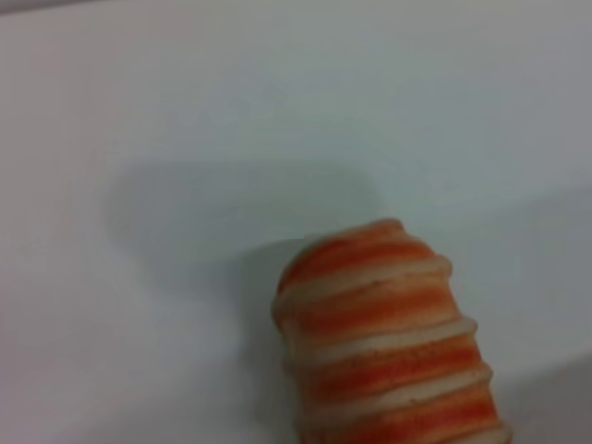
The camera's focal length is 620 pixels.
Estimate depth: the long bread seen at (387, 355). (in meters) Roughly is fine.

Depth: 0.18 m.

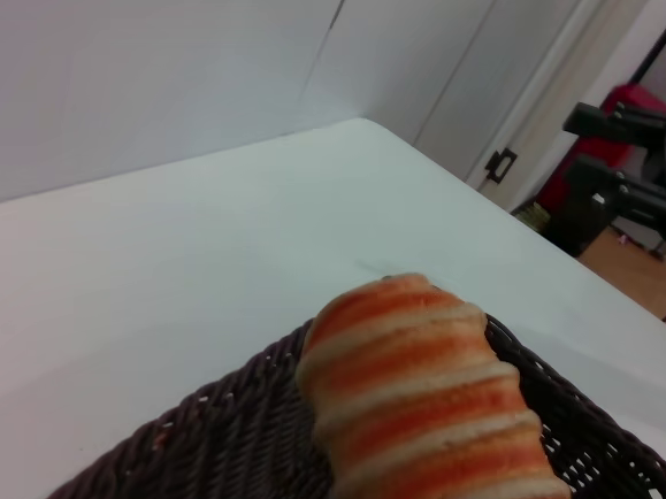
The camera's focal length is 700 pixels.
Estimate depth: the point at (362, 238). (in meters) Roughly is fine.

Depth: 0.64 m.

